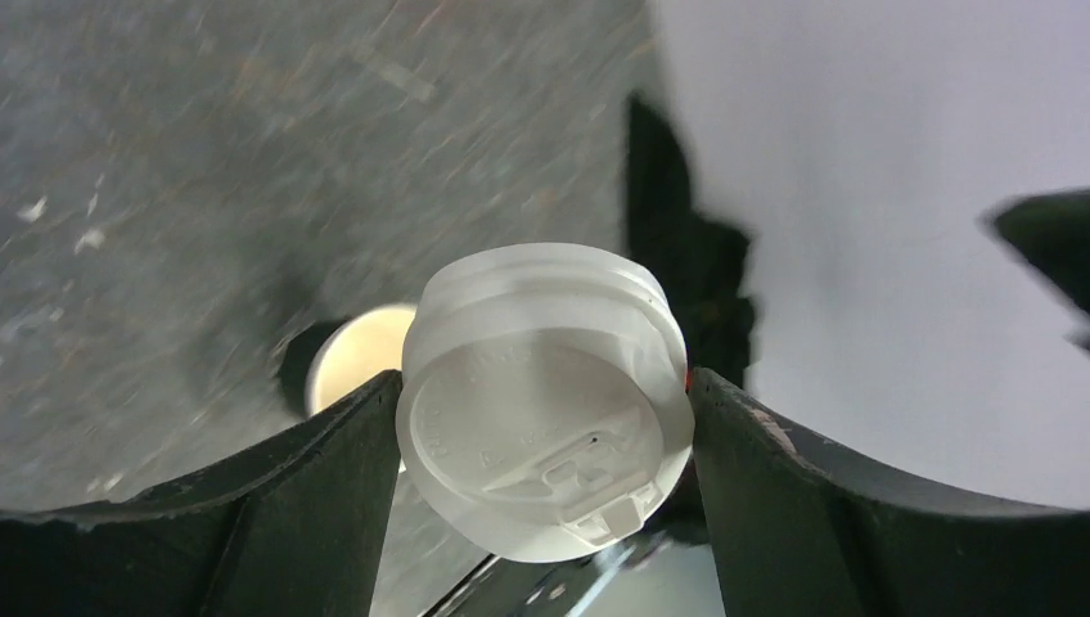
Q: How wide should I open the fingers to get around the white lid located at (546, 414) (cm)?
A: Around 7 centimeters
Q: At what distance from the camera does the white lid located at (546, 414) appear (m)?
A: Around 0.13 meters
